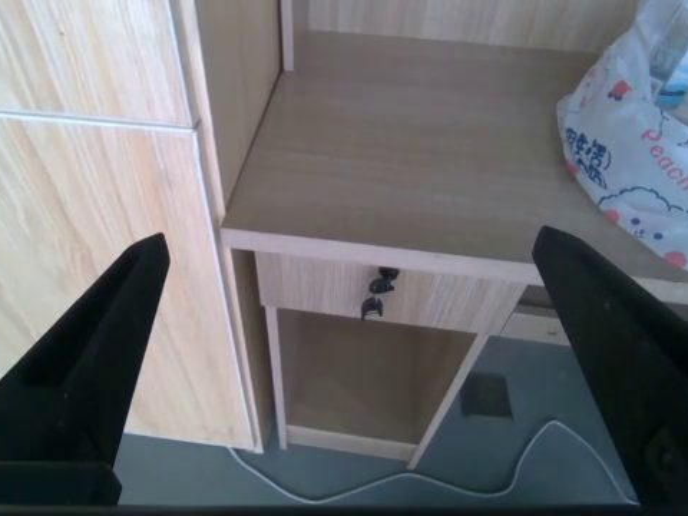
| depth reading for the can at <452, 139> (inches) | not in the image |
| camera depth of point <45, 155> (inches) | 16.8 |
| key pixel | <377, 291> |
